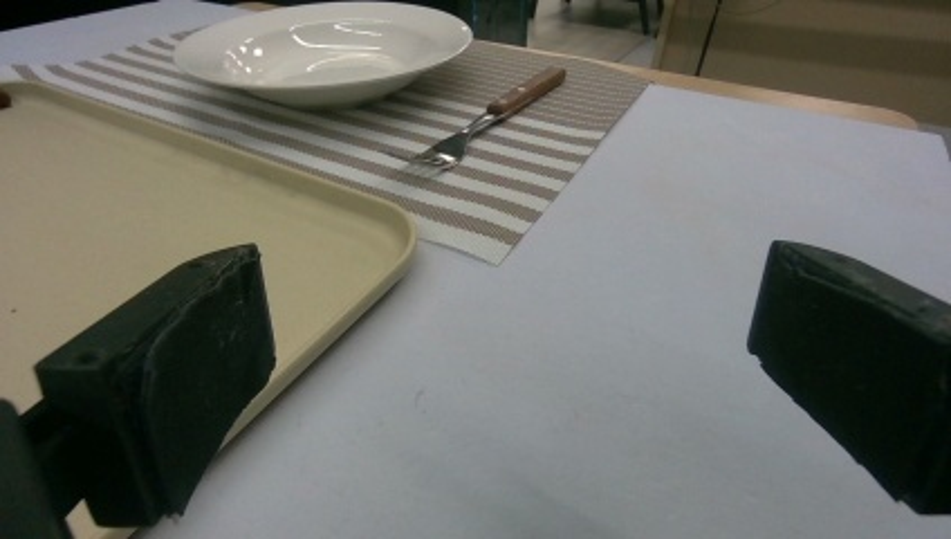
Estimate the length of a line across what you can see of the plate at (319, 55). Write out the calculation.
Actual size ≈ 19.3 cm
Edge pixels: (176, 55), (456, 55)
Size in the image = 456 - 176 = 280 px
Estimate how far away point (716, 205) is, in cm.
25.3
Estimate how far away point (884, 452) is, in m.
0.068
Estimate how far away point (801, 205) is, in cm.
25.3
